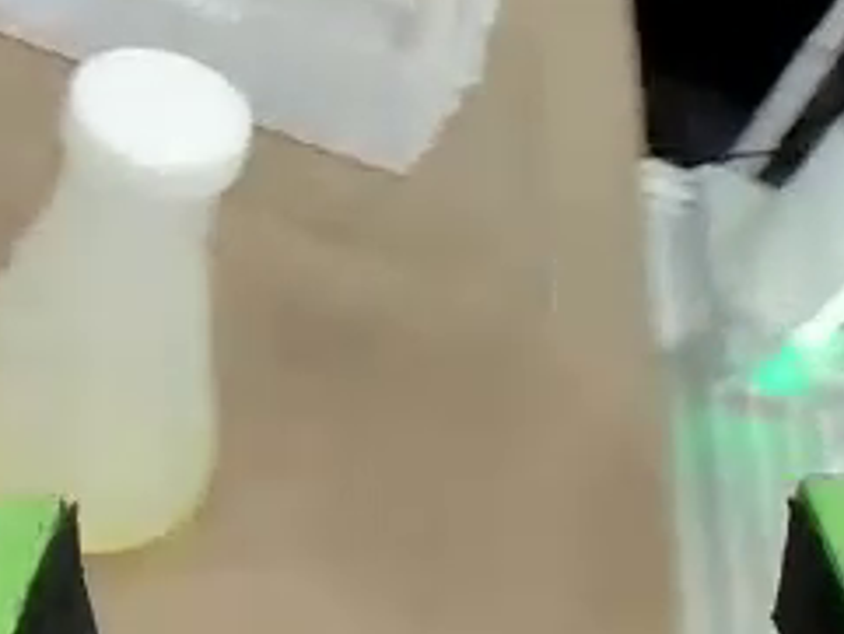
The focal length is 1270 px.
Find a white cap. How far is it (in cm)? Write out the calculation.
Pixel: (152, 117)
Edges: (75, 81), (244, 158)
Size in pixels = sqrt((244 - 75)**2 + (158 - 81)**2) = 186 px
Real size ~ 5.3 cm
Depth = focal length * real size / size in pixels = 1270 * 5.3 / 186 = 36.2 cm
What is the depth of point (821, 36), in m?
2.018
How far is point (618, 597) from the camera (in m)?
0.488
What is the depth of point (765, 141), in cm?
210.6
